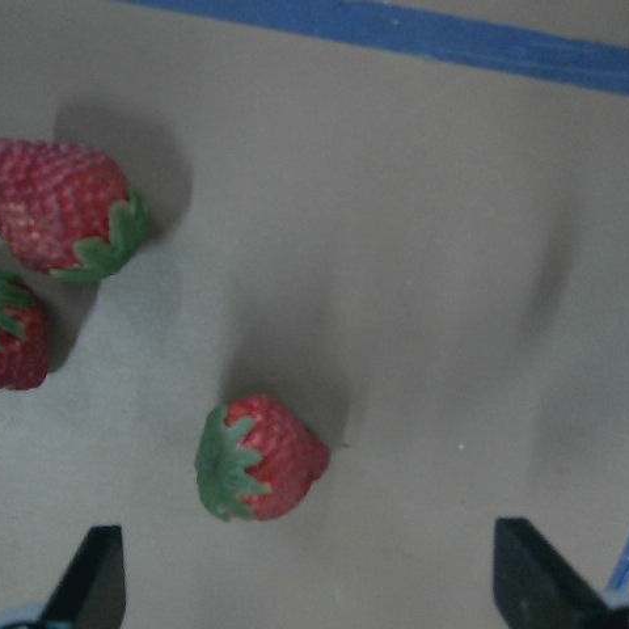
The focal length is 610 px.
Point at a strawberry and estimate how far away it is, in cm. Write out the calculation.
Position in the image: (261, 459)
Endpoints: (205, 507), (295, 417)
Span in the image = √((295 − 205)² + (507 − 417)²) = 127 px
True span ≈ 3.2 cm
Distance from the camera = focal length × true span / span in the image = 610 × 3.2 / 127 = 15.4 cm
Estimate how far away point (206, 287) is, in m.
0.162
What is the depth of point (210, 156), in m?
0.152
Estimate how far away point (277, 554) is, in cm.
18.7
